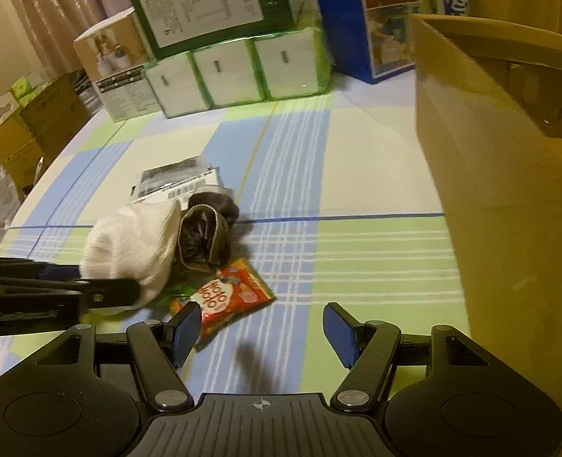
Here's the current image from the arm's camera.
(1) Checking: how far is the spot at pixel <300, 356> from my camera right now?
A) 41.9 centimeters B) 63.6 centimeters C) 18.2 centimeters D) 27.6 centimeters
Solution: C
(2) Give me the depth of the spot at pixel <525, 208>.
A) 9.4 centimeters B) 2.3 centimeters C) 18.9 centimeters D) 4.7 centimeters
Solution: A
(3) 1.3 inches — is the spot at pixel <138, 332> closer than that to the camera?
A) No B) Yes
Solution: A
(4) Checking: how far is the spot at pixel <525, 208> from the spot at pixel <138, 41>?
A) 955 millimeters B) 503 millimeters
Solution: B
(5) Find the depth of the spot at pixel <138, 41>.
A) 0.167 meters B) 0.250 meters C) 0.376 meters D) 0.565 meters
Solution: C
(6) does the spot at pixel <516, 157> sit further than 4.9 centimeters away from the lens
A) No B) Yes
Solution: B
